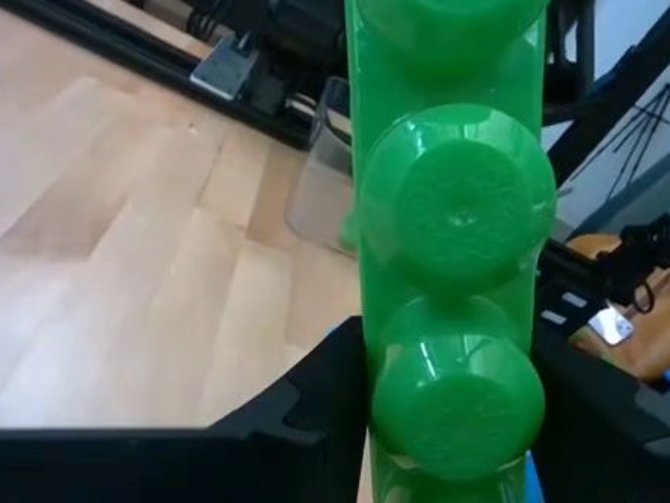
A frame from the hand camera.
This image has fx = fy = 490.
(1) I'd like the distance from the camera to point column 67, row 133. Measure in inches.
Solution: about 16.9 in
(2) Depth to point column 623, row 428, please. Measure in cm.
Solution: about 5.7 cm
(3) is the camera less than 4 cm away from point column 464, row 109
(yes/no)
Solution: no
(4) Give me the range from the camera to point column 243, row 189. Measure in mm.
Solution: about 489 mm
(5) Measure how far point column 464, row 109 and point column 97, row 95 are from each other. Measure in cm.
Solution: about 50.1 cm
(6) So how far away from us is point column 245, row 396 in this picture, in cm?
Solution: about 31.7 cm
